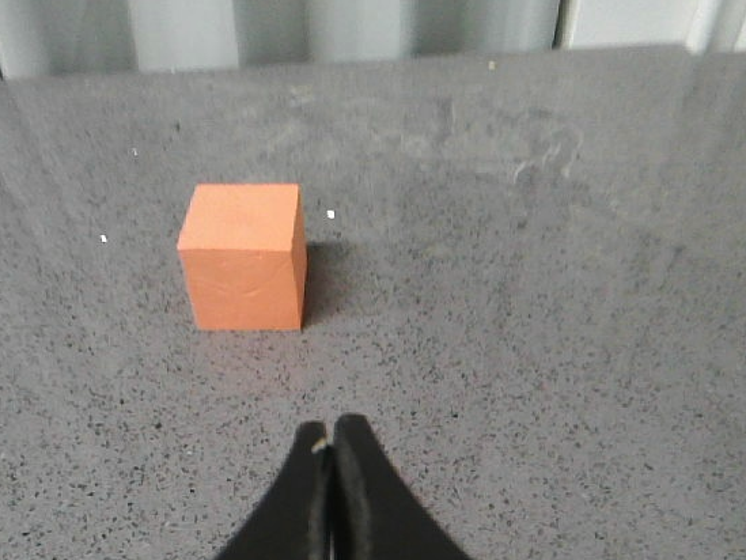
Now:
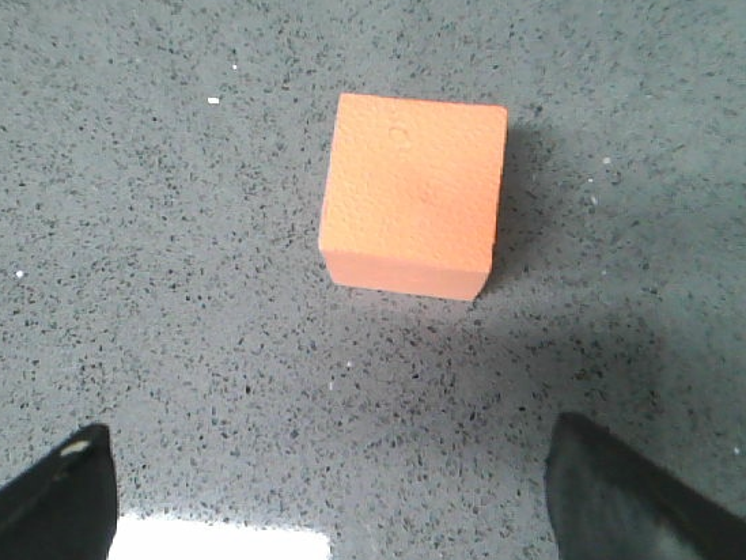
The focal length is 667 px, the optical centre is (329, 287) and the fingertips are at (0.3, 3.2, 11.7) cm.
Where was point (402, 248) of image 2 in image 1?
[233, 243]
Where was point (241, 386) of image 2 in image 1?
[116, 400]
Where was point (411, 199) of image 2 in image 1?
[240, 223]
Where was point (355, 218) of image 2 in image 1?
[203, 233]
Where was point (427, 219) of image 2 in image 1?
[250, 230]
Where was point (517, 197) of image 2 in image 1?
[328, 275]
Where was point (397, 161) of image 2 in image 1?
[232, 209]
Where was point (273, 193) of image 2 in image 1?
[155, 286]
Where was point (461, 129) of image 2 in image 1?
[272, 193]
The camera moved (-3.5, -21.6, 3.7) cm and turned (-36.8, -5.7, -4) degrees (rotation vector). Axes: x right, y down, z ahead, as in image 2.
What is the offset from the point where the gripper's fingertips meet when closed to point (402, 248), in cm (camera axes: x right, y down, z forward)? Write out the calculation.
In image 1: (233, 243)
Lens distortion: small
Without the rotation = (233, 243) rotated by (36.8, 5.7, 4) degrees = (306, -288)
Shift in y = -288 − 248 = -536 px
Pixels from centre = -288 − 287 = -575 px
Depth = (focal length × move down − pixels from centre × move ahead) / shift = (667 × (-21.6) − (-575) × 3.7) / (-536) = (-14407.2 − (-2127.5)) / (-536) = -12279.7 / (-536) = 22.9 cm
Right of the camera = (x − centre x) × depth / focal length = (402 − 329) × 22.9 / 667 = 2.5 cm
Down from the camera = (y − centre y) × depth / focal length = (248 − 287) × 22.9 / 667 = -1.3 cm
From the fingertips = (right, down, depth) − fingertips = (2.5, -1.3, 22.9) − (0.3, 3.2, 11.7) = (2.2, -4.5, 11.2) cm
Between the fingers? no
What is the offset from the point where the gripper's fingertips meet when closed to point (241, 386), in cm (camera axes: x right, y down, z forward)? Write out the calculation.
In image 1: (116, 400)
Lens distortion: small
Without the rotation = (116, 400) rotated by (36.8, 5.7, 4) degrees = (178, -68)
Shift in y = -68 − 386 = -454 px
Pixels from centre = -68 − 287 = -355 px
Depth = (focal length × move down − pixels from centre × move ahead) / shift = (667 × (-21.6) − (-355) × 3.7) / (-454) = (-14407.2 − (-1313.5)) / (-454) = -13093.7 / (-454) = 28.8 cm
Right of the camera = (x − centre x) × depth / focal length = (241 − 329) × 28.8 / 667 = -3.8 cm
Down from the camera = (y − centre y) × depth / focal length = (386 − 287) × 28.8 / 667 = 4.3 cm
From the fingertips = (right, down, depth) − fingertips = (-3.8, 4.3, 28.8) − (0.3, 3.2, 11.7) = (-4.1, 1.1, 17.1) cm
Between the fingers? no
